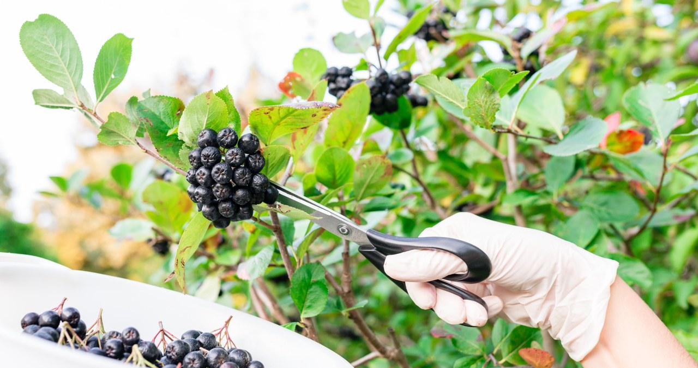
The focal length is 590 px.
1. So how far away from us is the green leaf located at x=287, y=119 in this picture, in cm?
Depth: 42.1 cm.
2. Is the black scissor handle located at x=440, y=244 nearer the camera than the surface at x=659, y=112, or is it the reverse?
Should be the black scissor handle located at x=440, y=244.
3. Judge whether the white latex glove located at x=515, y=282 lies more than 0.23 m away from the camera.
yes
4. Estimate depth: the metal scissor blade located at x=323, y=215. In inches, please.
Around 18.2 in.
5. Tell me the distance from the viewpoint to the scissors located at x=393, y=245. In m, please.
0.472 m or so.
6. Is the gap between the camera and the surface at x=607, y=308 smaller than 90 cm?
yes
